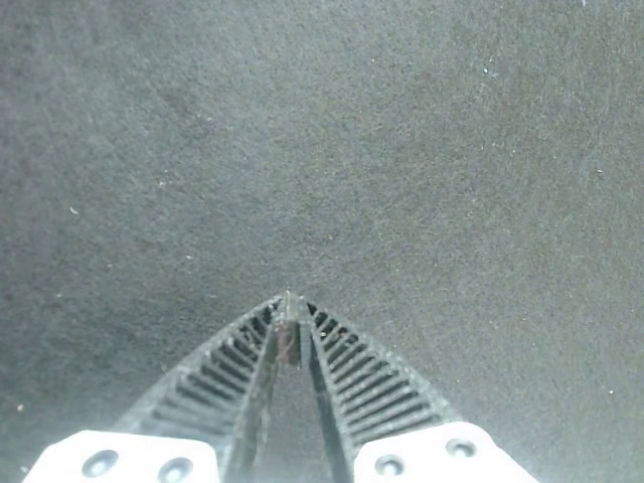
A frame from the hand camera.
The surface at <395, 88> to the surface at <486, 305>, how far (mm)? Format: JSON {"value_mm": 90}
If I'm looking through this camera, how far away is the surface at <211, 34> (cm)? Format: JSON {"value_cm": 16.3}
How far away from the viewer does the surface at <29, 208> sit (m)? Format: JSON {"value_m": 0.137}
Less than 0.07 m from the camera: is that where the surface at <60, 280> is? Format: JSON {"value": false}
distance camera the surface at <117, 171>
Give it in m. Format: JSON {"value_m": 0.145}
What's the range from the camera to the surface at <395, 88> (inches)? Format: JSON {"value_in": 7.0}
